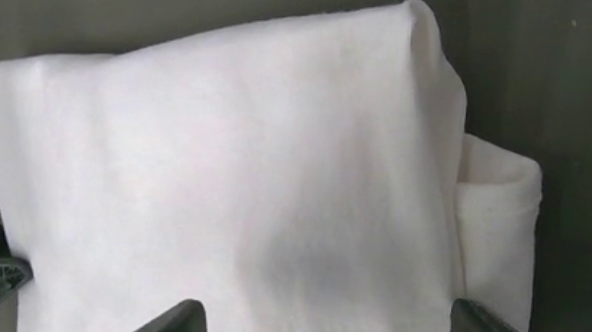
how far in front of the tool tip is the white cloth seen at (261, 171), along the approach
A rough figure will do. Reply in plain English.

That'd be 43mm.

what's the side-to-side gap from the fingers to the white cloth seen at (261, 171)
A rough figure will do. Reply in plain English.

I'd say 20mm to the left.

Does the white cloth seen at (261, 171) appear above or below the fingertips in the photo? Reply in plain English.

In the photo, the white cloth seen at (261, 171) is above the fingertips.

